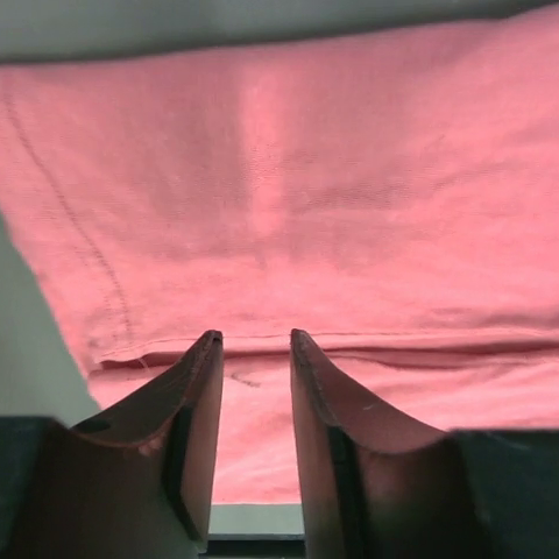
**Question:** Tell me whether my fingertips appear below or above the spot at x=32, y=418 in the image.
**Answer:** In the image, the fingertips are above the spot at x=32, y=418.

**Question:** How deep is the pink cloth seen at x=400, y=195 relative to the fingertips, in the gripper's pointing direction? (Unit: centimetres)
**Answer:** 3.8 cm ahead.

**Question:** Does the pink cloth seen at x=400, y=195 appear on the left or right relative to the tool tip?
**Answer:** Should be right.

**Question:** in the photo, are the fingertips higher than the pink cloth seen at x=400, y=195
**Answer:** No.

